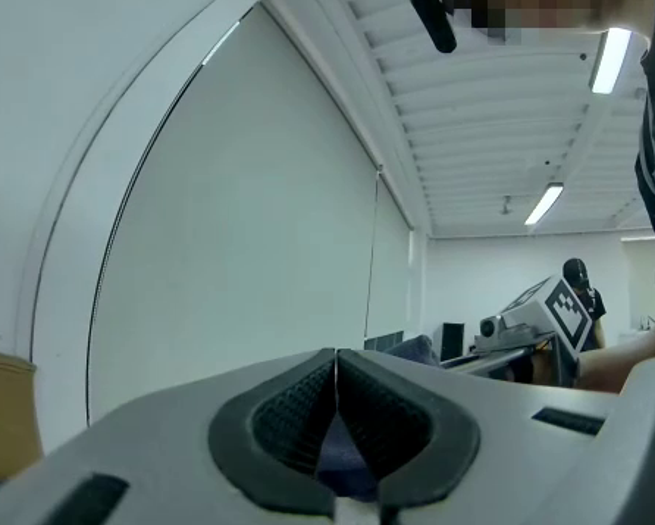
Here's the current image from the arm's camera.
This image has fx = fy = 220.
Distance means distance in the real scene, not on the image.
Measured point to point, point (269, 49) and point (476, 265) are 437 centimetres apart.
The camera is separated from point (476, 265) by 368 centimetres.
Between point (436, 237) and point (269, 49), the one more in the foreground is point (269, 49).
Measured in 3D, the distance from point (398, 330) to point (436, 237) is 226 centimetres.
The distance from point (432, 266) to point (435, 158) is 229 centimetres.
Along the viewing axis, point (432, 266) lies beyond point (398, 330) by 116 centimetres.
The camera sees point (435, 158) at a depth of 231 centimetres.
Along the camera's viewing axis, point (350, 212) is 163 centimetres out.
